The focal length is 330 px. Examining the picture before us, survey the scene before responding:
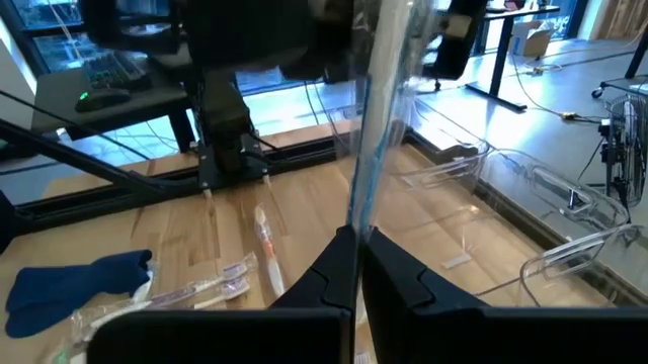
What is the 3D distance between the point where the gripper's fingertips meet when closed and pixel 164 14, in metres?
0.13

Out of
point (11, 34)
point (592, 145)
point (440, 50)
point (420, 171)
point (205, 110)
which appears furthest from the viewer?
point (11, 34)

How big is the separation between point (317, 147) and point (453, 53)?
51.4 cm

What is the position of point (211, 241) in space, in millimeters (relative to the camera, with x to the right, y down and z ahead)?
(-179, 89, 490)

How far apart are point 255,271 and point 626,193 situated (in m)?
1.84

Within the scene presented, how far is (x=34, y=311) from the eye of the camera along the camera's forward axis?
15.30 inches

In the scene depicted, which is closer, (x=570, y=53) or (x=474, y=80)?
(x=474, y=80)

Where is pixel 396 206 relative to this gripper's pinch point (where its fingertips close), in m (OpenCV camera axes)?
(0.095, 0.021, 0.418)

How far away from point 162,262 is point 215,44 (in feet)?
1.36

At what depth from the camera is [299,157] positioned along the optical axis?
0.66m

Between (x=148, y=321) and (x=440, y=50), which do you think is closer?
(x=148, y=321)

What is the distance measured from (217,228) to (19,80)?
328.0 cm

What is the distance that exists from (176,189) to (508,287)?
0.54 m

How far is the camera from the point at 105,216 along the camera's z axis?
1.830ft

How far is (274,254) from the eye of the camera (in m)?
0.46

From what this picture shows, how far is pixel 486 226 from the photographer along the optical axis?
1.558 feet

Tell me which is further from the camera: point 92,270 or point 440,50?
point 92,270

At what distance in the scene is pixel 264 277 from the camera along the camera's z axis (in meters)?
0.42

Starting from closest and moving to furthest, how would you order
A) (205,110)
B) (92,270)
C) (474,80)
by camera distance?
(92,270) → (205,110) → (474,80)

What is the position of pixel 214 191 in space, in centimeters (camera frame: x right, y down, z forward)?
(-21.3, 1.7, 59.8)

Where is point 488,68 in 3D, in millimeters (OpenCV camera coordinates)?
(1836, -1328, 3801)

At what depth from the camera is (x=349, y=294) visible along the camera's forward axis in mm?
62

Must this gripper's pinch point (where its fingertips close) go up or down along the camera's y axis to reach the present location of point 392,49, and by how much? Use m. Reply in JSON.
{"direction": "up", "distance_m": 0.051}

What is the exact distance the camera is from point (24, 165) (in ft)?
8.02

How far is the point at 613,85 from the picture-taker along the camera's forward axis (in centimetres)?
305.5

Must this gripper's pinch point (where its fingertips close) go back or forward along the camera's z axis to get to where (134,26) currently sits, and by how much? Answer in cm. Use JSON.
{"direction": "forward", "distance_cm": 3.5}

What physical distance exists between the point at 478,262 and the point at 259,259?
0.950ft
